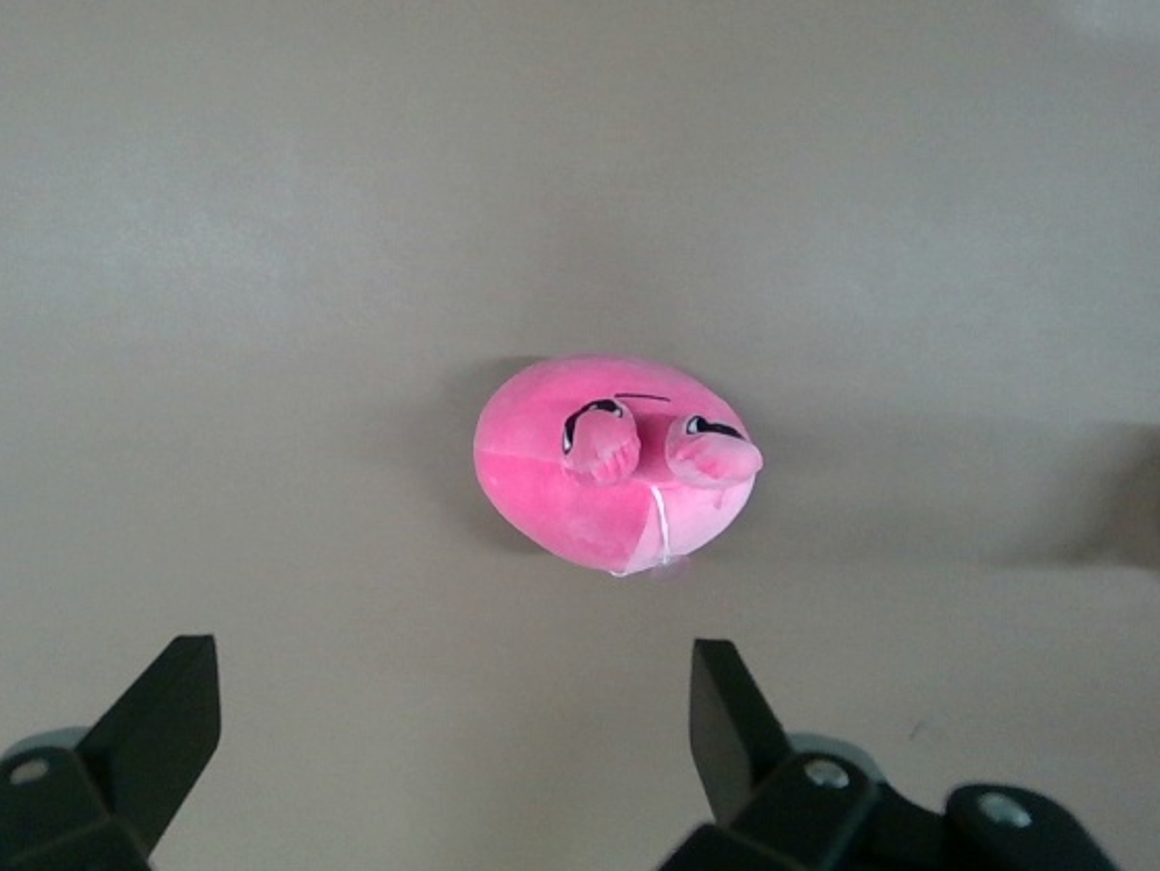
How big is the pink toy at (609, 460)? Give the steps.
True span ≈ 18.0 cm
Edge pixels: (487, 407), (737, 515)
Span in the image = √((737 − 487)² + (515 − 407)²) = 272 px
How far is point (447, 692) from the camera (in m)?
0.646
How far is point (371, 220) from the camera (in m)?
0.611
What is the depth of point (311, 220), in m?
0.609
